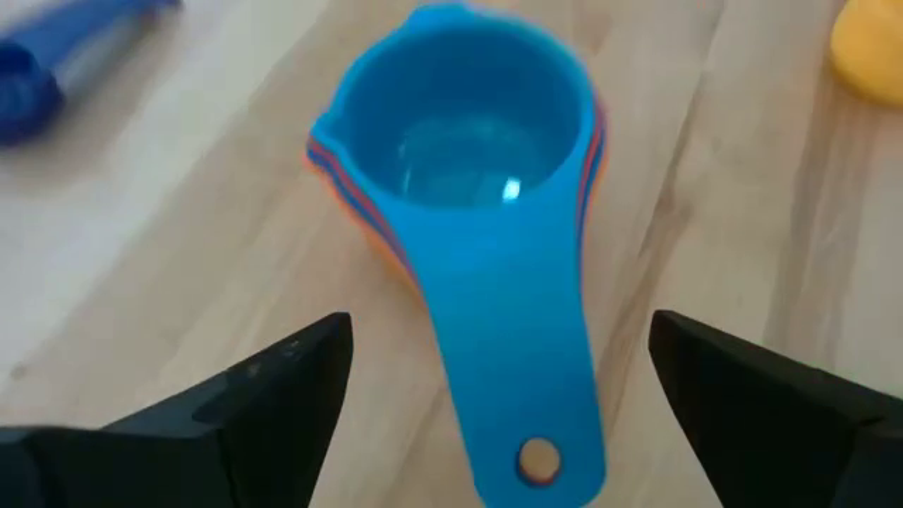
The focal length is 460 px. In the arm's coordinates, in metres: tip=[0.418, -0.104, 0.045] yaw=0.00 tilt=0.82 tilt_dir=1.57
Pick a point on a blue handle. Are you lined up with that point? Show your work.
Blue handle: pixel (515, 381)
Going straight down, the gripper lands at: (497, 338)
Offset right in the image ≈ 0.004 m
Offset up in the image ≈ -0.010 m
Image right, in the arm's axes = (cos(yaw), sin(yaw)) = (cos(0.00), sin(0.00)) = (1.000, 0.000)
Image up, in the arm's axes = (-sin(yaw), cos(yaw)) = (0.000, 1.000)
Move = offset right × image right + offset up × image up = 0.004 × (1.000, 0.000) + (-0.010) × (0.000, 1.000) = (0.004, -0.010) m
New position = tip + move = (0.418, -0.104) + (0.004, -0.010) = (0.422, -0.114) m
Length of the move = √(0.004² + (-0.010)²) = 0.011 m
Lined up (within 0.02 m)? 0.011 < 0.02, so yes
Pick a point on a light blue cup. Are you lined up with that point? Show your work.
Light blue cup: pixel (466, 134)
Going straight down, the gripper lands at: (497, 338)
Offset right in the image ≈ -0.007 m
Offset up in the image ≈ 0.080 m
Image right, in the arm's axes = (cos(yaw), sin(yaw)) = (cos(0.00), sin(0.00)) = (1.000, 0.000)
Image up, in the arm's axes = (-sin(yaw), cos(yaw)) = (0.000, 1.000)
Move = offset right × image right + offset up × image up = -0.007 × (1.000, 0.000) + 0.080 × (0.000, 1.000) = (-0.007, 0.080) m
New position = tip + move = (0.418, -0.104) + (-0.007, 0.080) = (0.411, -0.024) m
Length of the move = √((-0.007)² + 0.080²) = 0.080 m
Lined up (within 0.02 m)? 0.080 ≥ 0.02, so no
